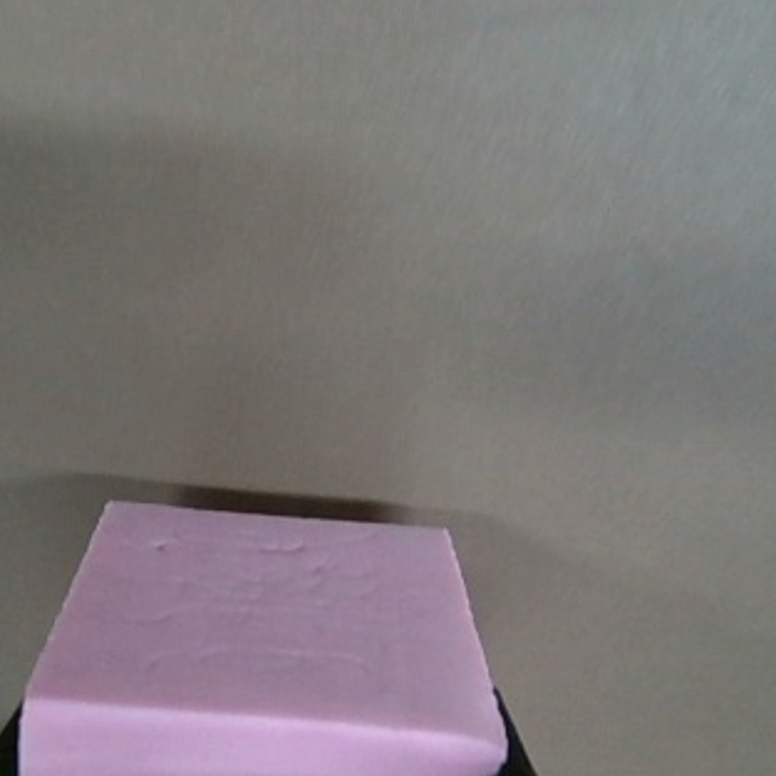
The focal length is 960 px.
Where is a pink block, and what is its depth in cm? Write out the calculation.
Location: (261, 727)
Edges: (21, 736), (502, 736)
Span in pixels = 502 − 21 = 481 px
Physical span ≈ 6.0 cm
Depth = focal length × physical span / span in pixels = 960 × 6.0 / 481 = 12.0 cm
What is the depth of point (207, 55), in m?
0.172
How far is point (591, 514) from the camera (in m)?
0.192
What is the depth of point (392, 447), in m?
0.189
